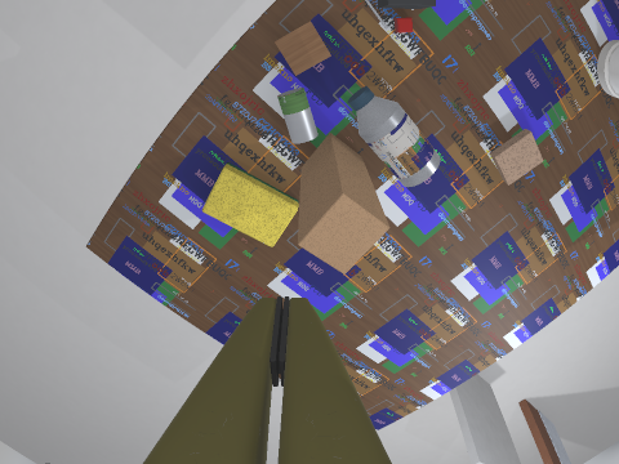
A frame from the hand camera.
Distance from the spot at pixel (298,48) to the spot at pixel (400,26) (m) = 0.123 m
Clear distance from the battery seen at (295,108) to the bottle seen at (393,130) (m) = 0.045 m
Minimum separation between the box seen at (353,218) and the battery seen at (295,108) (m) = 0.013 m
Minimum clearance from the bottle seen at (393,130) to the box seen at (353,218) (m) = 0.019 m
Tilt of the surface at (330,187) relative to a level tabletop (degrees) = 90°
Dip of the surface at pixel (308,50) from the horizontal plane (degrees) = 0°
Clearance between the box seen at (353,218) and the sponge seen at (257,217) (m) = 0.040 m
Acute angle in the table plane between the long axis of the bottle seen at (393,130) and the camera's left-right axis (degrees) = 47°
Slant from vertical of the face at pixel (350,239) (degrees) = 90°
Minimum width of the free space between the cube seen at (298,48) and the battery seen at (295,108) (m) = 0.019 m
